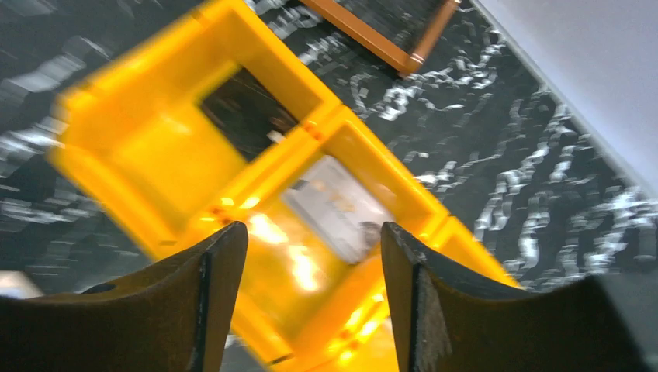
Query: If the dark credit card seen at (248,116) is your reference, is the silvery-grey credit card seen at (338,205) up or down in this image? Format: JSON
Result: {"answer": "down"}
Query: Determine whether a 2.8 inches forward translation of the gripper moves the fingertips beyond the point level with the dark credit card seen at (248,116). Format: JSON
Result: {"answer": false}
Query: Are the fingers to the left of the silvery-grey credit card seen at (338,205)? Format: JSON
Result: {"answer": true}
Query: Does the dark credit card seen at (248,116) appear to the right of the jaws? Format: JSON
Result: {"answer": false}
